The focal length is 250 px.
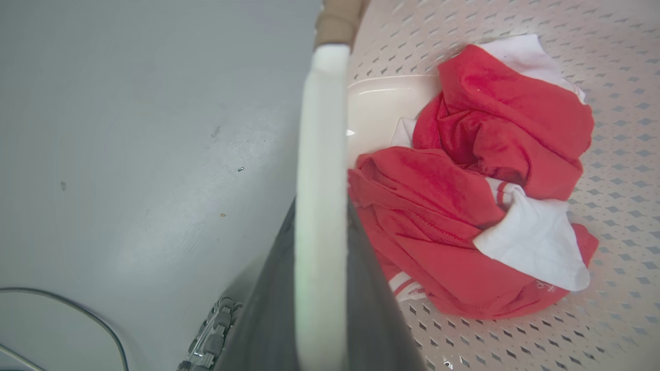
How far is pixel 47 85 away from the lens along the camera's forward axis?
0.343 m
